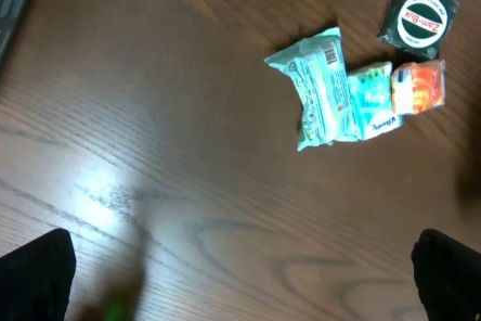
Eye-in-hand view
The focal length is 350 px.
Exceeds 0.08 metres in width: the snack bag at [417, 77]? True or false? -> false
the depth at the teal packet at [311, 61]? [m] Reply in plain English. -> Relative to the camera, the teal packet at [311, 61] sits at a depth of 0.345 metres.
